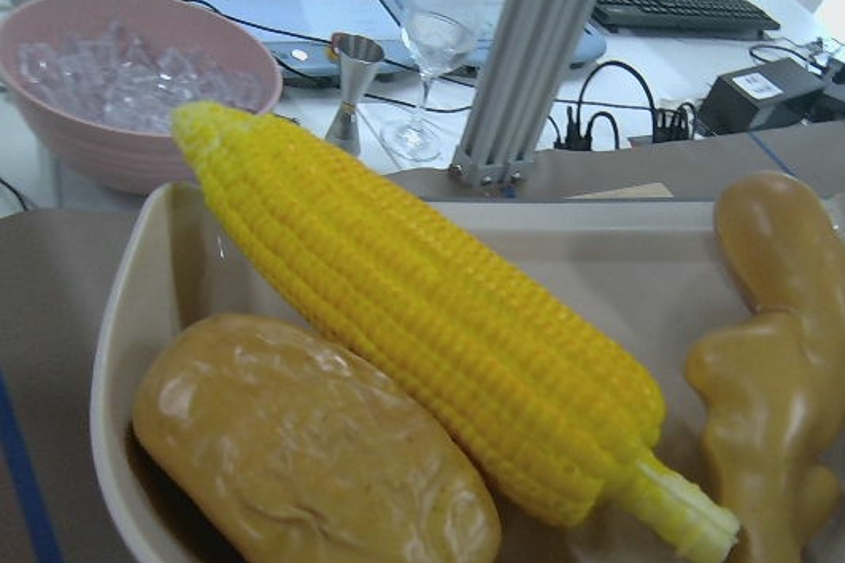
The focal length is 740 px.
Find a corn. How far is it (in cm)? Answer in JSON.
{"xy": [556, 411], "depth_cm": 17.6}
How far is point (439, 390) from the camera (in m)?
0.179
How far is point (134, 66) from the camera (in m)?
0.597
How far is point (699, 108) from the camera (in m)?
1.087
